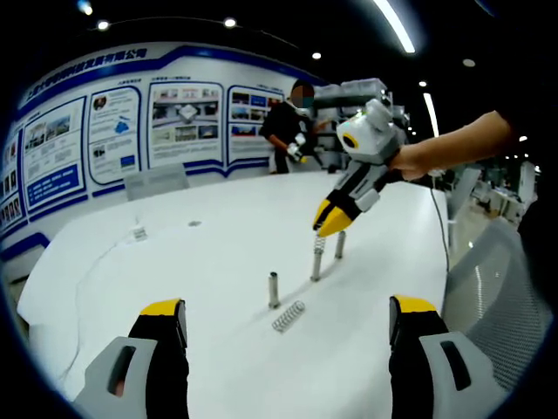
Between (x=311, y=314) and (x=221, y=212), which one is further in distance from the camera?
(x=221, y=212)

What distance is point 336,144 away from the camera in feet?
10.084

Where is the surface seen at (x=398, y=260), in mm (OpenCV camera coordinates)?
(242, 99, 330)

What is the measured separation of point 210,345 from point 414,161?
36.2 centimetres

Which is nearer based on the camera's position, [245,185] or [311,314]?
[311,314]

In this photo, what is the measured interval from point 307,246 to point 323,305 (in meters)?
0.171

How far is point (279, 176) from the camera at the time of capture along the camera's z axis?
4.301 feet

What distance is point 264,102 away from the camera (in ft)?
7.707

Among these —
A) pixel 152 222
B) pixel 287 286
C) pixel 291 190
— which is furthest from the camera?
pixel 291 190

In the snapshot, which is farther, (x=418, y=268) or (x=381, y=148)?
(x=418, y=268)

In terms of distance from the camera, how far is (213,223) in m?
0.509

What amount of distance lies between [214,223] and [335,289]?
382mm

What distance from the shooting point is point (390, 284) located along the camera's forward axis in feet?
0.876

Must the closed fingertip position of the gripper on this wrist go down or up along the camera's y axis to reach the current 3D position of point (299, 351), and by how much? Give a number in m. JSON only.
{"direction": "down", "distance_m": 0.099}

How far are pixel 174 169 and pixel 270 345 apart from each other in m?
1.173

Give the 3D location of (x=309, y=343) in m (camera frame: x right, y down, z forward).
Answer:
(0.030, 0.154, 0.179)

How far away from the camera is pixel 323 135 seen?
2.736 meters

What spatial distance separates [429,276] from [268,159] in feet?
8.740

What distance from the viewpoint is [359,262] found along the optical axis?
1.102ft

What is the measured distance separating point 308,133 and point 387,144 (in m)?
1.598

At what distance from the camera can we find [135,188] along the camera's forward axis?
31.20 inches

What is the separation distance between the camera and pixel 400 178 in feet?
0.818

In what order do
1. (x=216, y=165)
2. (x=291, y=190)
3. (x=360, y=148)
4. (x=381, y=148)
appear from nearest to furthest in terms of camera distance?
1. (x=381, y=148)
2. (x=360, y=148)
3. (x=291, y=190)
4. (x=216, y=165)

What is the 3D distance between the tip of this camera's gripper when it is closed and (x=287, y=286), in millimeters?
174

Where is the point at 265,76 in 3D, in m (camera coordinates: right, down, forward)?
(-0.280, -2.049, 2.198)

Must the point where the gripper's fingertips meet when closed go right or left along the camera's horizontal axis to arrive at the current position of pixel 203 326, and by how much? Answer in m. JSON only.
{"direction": "left", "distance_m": 0.109}

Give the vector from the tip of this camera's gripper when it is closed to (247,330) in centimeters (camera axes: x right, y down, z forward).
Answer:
(-5.0, 8.8, 8.1)
